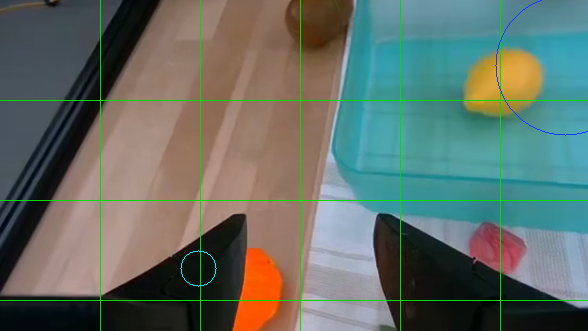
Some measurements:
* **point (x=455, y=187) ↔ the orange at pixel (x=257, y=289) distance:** 4.7 in
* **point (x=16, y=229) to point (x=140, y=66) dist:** 7.9 in
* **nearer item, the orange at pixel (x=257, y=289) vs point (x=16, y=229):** the orange at pixel (x=257, y=289)
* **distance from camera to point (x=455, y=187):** 7.0 in
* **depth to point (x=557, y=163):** 9.2 in
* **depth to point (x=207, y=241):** 3.2 in
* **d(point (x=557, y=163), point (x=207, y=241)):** 9.6 in
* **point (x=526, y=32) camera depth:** 11.5 in
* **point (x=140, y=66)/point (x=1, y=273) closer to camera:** point (x=1, y=273)
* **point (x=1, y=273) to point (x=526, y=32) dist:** 18.2 in
